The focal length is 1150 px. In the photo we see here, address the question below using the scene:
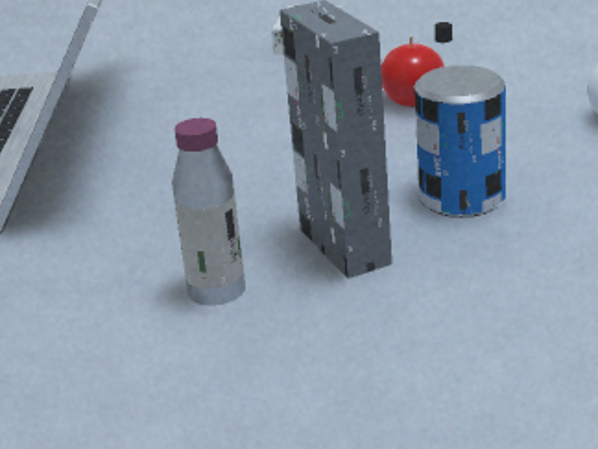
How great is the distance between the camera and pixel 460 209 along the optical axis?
3.123 feet

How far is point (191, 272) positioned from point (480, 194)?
250mm

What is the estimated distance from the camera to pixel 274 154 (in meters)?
1.096

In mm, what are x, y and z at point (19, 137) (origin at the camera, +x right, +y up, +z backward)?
(-276, 86, -1149)

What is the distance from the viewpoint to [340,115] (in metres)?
0.826

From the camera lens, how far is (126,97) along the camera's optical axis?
125.1 cm

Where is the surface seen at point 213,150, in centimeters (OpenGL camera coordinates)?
(-6.1, 5.3, -83.0)

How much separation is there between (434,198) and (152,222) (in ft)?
0.796

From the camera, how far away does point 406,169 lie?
104.6 cm

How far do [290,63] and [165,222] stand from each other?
0.657 feet

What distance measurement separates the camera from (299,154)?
0.914m

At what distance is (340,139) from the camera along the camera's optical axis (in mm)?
835

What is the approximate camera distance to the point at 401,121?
113.8cm

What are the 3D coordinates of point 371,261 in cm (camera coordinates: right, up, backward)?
(5.7, -2.8, -89.4)

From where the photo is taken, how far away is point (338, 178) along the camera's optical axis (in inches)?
33.56
